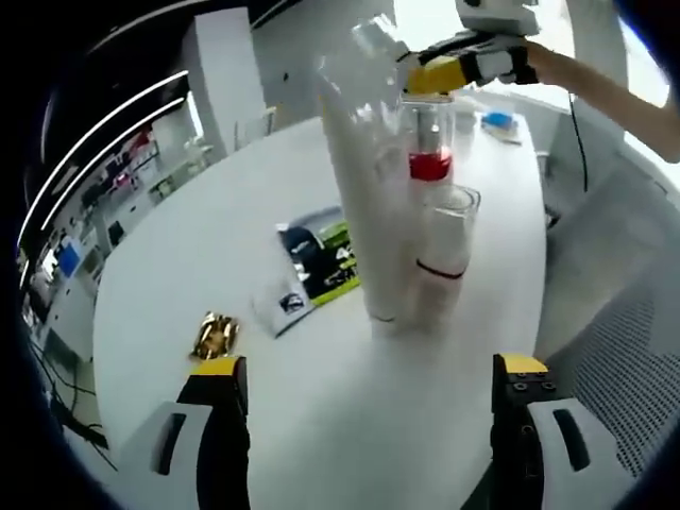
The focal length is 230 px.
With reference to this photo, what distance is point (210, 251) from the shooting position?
1.003 feet

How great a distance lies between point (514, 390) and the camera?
0.06 metres

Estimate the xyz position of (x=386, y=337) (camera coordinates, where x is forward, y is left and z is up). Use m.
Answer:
(0.179, -0.020, -0.063)

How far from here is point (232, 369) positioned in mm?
83

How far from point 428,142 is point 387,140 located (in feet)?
0.16

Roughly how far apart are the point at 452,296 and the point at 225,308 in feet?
0.76

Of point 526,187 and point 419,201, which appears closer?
point 419,201

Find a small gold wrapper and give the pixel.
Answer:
(215, 335)

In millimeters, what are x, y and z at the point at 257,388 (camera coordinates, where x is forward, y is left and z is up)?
(155, 89, -108)

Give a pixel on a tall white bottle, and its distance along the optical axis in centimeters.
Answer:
(367, 181), 8.0 centimeters

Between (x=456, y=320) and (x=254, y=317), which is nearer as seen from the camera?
(x=456, y=320)

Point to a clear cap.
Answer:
(444, 255)

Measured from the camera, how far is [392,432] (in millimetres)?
123

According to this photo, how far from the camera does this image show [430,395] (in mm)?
139

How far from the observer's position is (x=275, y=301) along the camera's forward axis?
0.722 ft

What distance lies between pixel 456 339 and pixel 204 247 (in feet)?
1.28

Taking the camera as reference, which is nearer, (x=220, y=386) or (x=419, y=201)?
(x=220, y=386)

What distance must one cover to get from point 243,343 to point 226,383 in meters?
0.13

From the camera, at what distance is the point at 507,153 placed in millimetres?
446

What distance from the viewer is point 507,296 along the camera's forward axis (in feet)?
0.60
